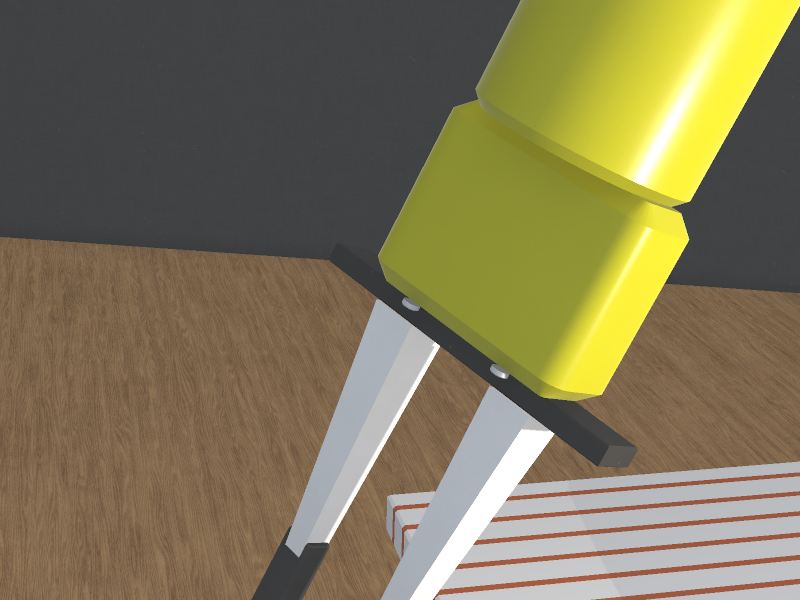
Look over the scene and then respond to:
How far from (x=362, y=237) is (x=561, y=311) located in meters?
3.905

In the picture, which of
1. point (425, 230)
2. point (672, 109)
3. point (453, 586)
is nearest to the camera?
point (672, 109)

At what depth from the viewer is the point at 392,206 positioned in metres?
4.206

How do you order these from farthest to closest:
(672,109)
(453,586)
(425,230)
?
(453,586)
(425,230)
(672,109)

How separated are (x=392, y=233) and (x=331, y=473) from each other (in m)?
0.069

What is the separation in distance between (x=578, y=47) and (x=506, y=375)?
8.3cm

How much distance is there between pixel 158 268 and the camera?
13.694ft

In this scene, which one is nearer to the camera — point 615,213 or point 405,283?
point 615,213

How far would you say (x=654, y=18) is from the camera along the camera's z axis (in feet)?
1.089

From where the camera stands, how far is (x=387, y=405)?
39.8 centimetres

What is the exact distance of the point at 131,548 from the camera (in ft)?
8.741

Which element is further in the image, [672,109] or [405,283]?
[405,283]

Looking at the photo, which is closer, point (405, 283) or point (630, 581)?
point (405, 283)

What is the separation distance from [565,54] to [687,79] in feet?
0.094

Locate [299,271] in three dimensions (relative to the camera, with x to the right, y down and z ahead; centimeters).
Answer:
(-28.8, -8.2, 418.2)

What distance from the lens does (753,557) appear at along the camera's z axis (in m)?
0.970

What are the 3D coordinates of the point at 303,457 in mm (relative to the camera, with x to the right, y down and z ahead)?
(-201, 328, 3040)

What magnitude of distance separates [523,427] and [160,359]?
10.580 ft

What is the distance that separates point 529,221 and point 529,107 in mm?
31

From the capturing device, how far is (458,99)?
4.075 metres

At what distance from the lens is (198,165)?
167.30 inches

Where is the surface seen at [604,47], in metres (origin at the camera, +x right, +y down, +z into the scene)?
(0.047, -0.058, 0.335)

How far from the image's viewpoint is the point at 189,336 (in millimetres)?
3676
